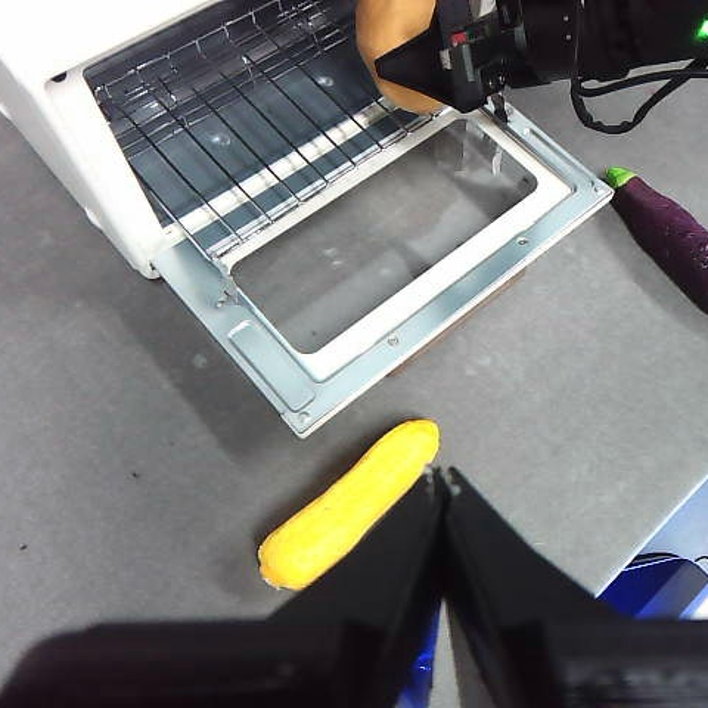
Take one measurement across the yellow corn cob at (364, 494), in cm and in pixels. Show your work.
Real span ≈ 13.5 cm
Endpoints: (266, 580), (439, 430)
Span in pixels = sqrt((439 - 266)^2 + (580 - 430)^2) = 229 px
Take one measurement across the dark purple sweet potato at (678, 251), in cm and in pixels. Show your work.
Real span ≈ 4.2 cm
Endpoints: (663, 270), (700, 225)
Span in pixels = sqrt((700 - 663)^2 + (270 - 225)^2) = 58 px
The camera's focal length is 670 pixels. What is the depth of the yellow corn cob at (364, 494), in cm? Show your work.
Depth = focal length * real span / span in pixels = 670 * 13.5 / 229 = 39.5 cm
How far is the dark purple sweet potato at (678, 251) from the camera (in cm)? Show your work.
Depth = focal length * real span / span in pixels = 670 * 4.2 / 58 = 48.5 cm
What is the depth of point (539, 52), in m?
0.386
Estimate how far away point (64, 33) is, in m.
0.305
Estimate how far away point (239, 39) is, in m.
0.544
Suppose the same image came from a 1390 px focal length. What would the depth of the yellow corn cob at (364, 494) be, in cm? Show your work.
Depth = focal length * real span / span in pixels = 1390 * 13.5 / 229 = 81.9 cm
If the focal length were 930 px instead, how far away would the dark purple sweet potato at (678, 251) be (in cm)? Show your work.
Depth = focal length * real span / span in pixels = 930 * 4.2 / 58 = 67.3 cm
